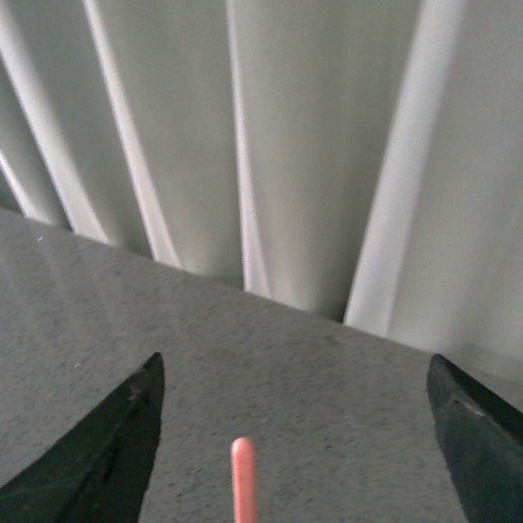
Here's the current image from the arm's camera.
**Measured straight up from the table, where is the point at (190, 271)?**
Its height is 0.0 cm.

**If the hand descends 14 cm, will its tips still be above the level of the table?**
Yes.

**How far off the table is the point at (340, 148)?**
Its height is 17.7 cm.

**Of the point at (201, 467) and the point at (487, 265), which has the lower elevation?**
It's the point at (201, 467).

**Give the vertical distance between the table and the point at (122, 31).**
Its height is 27.2 cm.

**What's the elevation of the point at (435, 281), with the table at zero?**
It's 8.6 cm up.

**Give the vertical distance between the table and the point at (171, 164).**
It's 14.7 cm up.

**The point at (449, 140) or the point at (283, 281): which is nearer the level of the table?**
The point at (283, 281) is lower.

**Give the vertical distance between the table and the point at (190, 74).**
It's 23.3 cm up.

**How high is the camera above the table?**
It's 34.6 cm up.

